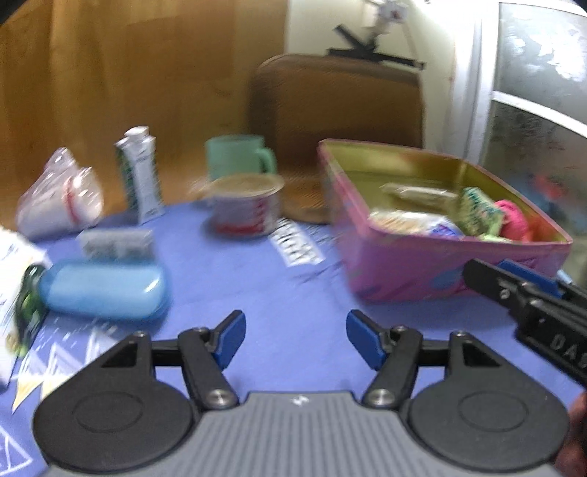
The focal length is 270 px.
pixel (397, 90) depth value:
42.9 centimetres.
pixel (305, 342) camera distance:
18.9 centimetres.
pixel (182, 201) or pixel (110, 308) nearer camera:
Pixel (110, 308).
pixel (334, 281) ↔ pixel (188, 268) distance:
14.0 centimetres.
